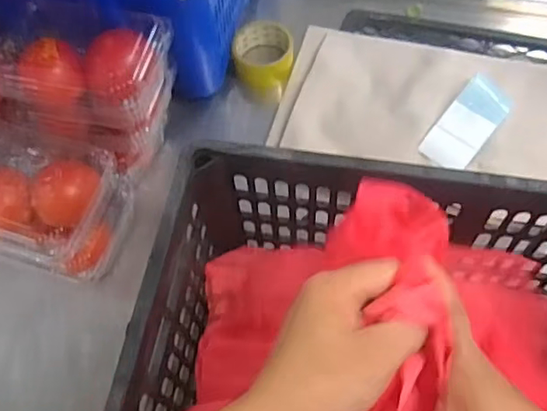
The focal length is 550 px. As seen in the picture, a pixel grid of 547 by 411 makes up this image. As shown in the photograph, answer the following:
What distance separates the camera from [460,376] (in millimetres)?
305

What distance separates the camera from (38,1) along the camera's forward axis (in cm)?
60.7

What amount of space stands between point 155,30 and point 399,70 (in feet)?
1.183

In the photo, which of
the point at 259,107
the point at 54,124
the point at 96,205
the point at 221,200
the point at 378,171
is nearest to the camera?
the point at 378,171

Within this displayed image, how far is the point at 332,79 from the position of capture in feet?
2.512

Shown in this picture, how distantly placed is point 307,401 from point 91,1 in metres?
0.507

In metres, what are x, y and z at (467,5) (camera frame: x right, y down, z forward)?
(0.318, -0.327, 0.901)

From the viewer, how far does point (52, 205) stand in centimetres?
58.1

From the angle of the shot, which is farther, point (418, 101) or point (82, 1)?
point (418, 101)

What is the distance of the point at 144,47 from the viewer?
0.579m

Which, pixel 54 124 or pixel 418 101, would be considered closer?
pixel 54 124

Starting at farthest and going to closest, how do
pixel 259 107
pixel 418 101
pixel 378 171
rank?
pixel 259 107 → pixel 418 101 → pixel 378 171

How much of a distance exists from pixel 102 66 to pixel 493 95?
47.8cm

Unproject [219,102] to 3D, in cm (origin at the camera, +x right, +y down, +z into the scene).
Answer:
(-7.9, -15.0, 80.1)

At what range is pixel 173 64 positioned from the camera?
664 millimetres

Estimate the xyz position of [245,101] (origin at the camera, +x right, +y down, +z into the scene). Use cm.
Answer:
(-4.2, -15.7, 82.8)

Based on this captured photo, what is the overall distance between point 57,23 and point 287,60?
1.037 ft

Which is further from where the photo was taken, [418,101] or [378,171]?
[418,101]

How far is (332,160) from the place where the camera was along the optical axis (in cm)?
46.1

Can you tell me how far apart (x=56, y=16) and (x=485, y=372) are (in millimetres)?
573

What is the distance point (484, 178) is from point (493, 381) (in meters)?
0.192

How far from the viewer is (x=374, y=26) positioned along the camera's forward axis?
832 millimetres

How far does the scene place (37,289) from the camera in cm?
65.7
